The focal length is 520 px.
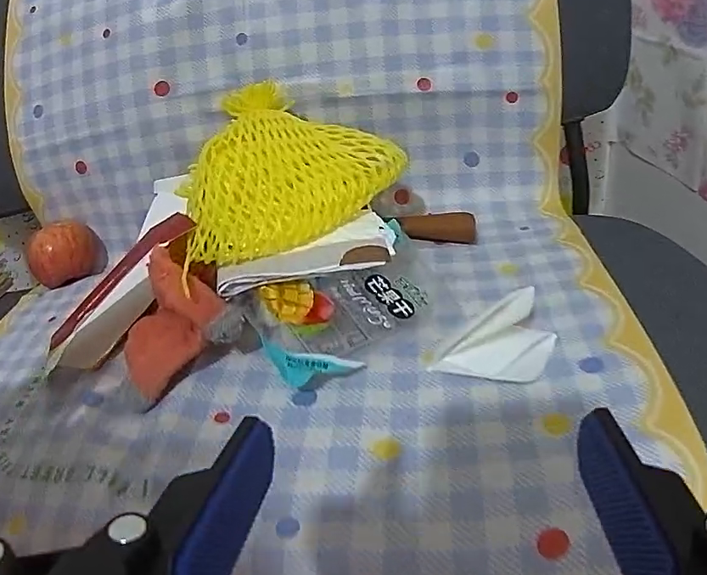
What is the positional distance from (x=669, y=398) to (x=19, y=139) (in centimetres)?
63.4

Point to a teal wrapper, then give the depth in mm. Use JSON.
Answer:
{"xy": [311, 367], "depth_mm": 298}

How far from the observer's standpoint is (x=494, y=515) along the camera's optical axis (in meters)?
0.22

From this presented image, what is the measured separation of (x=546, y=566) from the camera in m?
0.20

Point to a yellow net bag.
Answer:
[289, 180]

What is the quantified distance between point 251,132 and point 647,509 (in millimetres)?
368

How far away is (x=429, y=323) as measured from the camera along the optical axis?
34.9cm

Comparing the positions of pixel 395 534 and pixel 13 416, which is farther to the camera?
pixel 13 416

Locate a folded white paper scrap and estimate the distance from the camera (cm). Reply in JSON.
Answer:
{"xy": [497, 346], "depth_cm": 31.6}

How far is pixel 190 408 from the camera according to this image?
0.30m

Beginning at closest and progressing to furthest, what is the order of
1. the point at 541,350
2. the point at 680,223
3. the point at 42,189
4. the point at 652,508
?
the point at 652,508, the point at 541,350, the point at 42,189, the point at 680,223

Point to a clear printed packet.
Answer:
(374, 307)

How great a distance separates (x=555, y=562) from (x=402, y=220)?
330 millimetres

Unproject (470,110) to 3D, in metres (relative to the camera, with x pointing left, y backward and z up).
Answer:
(-0.106, -0.461, 0.165)

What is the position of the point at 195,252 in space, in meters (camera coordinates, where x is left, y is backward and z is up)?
(0.104, -0.332, 0.023)

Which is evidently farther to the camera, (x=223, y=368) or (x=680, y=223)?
(x=680, y=223)

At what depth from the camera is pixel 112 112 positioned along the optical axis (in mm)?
462

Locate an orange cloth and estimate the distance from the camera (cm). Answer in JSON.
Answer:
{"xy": [171, 337], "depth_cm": 31.1}

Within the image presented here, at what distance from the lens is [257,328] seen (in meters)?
0.31

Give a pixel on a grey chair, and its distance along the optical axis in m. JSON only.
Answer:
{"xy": [705, 333], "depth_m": 0.281}

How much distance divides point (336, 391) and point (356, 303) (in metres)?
0.06

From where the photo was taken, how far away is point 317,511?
0.763 feet

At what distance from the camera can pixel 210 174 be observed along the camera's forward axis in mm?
365
